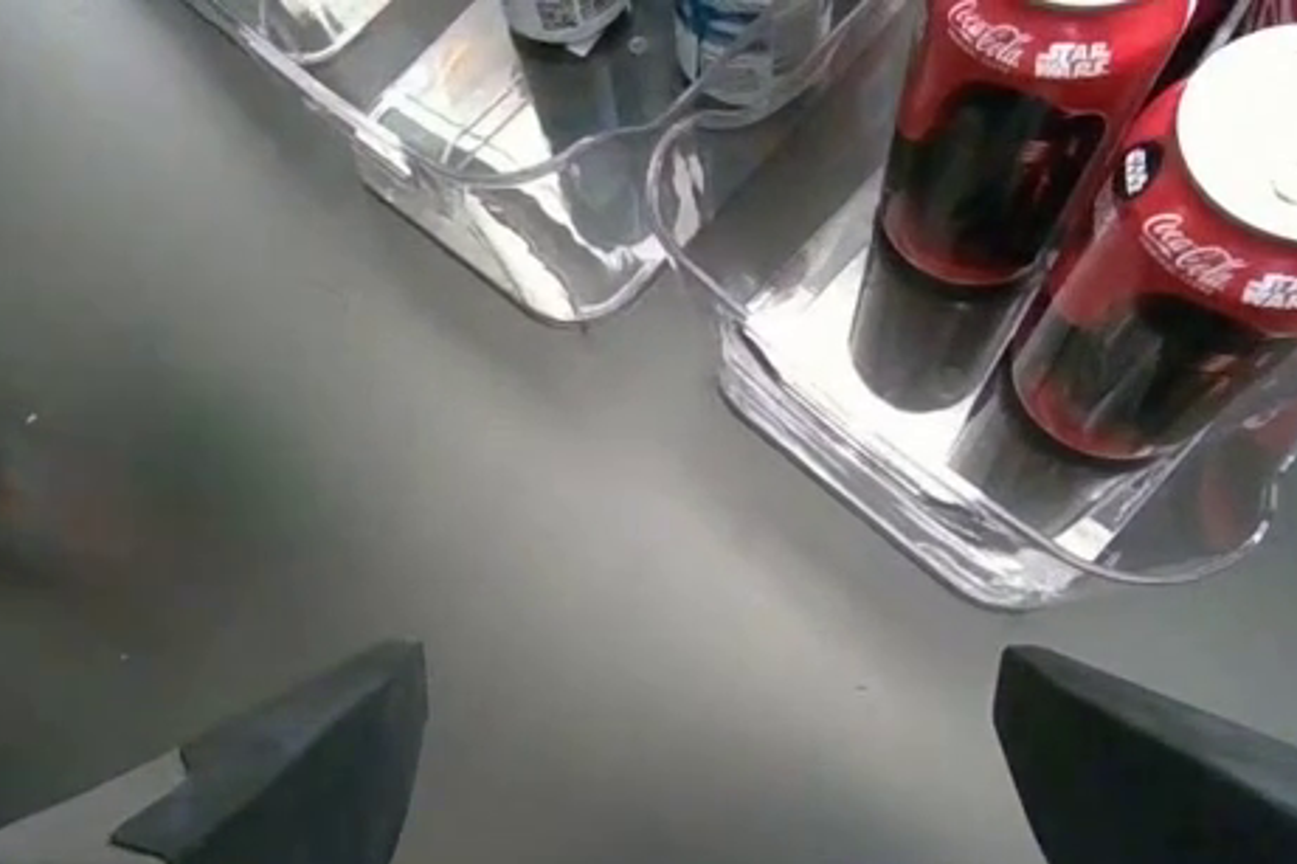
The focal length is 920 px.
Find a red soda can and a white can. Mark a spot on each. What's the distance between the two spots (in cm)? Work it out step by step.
Red soda can: at (1289, 159), depth ≈ 19.2 cm
White can: at (766, 57), depth ≈ 32.8 cm
Offset in the image plane ≈ 12.7 cm
Depth offset = 32.8 − 19.2 = 13.6 cm
Distance = √(offset in the image plane² + depth offset²) = √(12.7² + 13.6²) = 18.6 cm
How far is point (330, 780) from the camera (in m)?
0.079
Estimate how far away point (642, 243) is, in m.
0.352
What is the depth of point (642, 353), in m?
0.340
